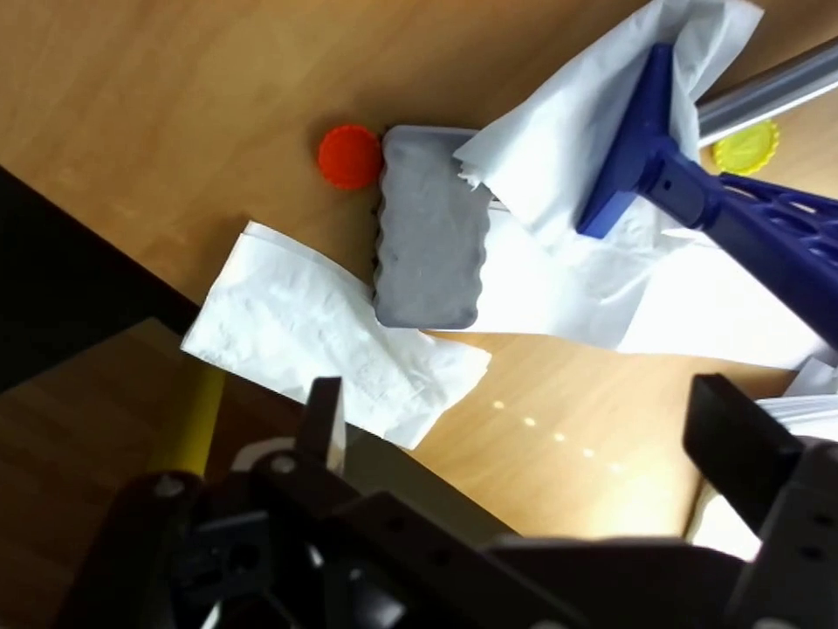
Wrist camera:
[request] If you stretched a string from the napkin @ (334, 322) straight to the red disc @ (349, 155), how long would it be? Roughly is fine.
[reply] Around 4 in.
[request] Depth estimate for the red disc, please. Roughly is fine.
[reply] Around 12 in.
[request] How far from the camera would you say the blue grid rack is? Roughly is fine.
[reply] Around 8 in.
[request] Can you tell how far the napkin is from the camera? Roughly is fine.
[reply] Around 15 in.
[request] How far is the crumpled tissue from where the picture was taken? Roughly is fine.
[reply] Around 12 in.
